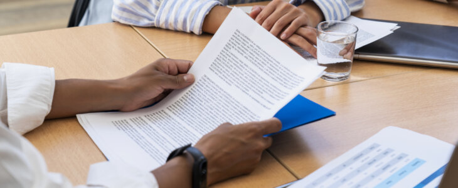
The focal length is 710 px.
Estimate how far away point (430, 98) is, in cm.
106.0
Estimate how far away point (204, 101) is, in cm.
100.8
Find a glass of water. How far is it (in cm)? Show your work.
Position in the image: (335, 49)
Edges: (335, 81), (336, 20)
Apparent span = sqrt((336 - 335)^2 + (81 - 20)^2) = 61 px
Actual span: about 9.5 cm
Distance = focal length * actual span / apparent span = 710 * 9.5 / 61 = 110.6 cm
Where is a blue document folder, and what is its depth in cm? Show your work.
Position in the image: (301, 113)
Edges: (275, 116), (335, 112)
Apparent span = sqrt((335 - 275)^2 + (116 - 112)^2) = 60 px
Actual span: about 8.1 cm
Distance = focal length * actual span / apparent span = 710 * 8.1 / 60 = 95.8 cm
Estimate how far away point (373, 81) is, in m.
1.120
